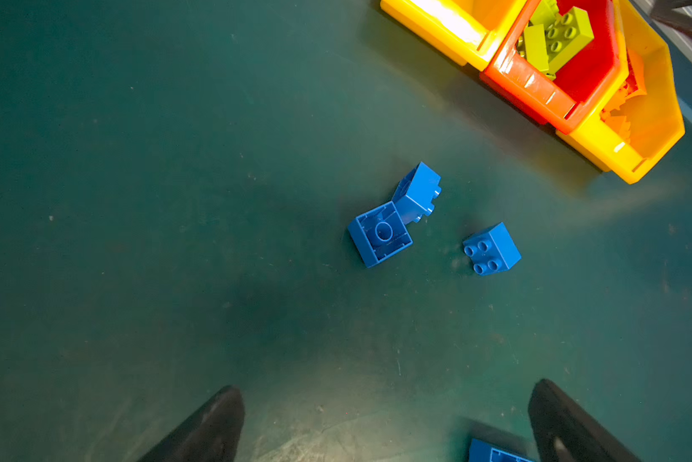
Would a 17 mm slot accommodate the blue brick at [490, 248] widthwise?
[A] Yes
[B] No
B
